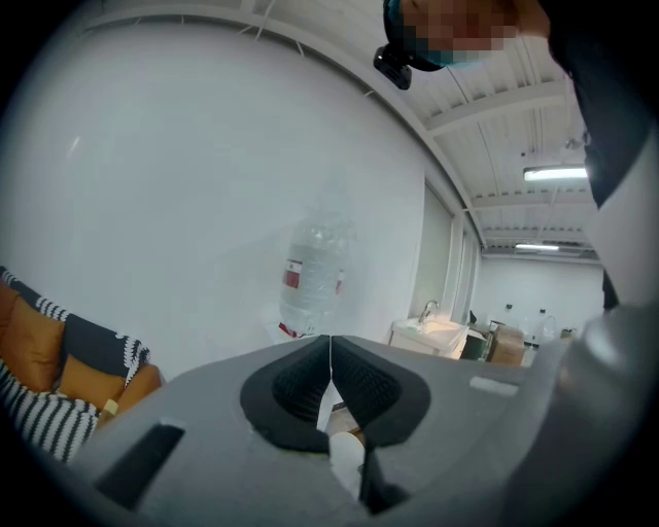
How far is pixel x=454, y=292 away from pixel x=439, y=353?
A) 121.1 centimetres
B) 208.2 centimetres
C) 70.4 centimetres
B

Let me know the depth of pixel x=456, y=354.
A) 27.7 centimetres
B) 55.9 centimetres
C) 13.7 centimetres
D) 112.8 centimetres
D

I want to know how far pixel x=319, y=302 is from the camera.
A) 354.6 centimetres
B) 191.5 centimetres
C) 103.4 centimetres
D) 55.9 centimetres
D

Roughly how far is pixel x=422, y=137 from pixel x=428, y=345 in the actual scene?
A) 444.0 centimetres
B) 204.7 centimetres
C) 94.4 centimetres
B

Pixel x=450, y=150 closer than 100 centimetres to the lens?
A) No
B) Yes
A

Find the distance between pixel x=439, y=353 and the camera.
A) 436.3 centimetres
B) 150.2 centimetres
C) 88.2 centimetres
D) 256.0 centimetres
C

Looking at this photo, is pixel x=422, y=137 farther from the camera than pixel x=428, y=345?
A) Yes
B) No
A

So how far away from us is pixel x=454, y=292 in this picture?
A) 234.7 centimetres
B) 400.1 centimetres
A

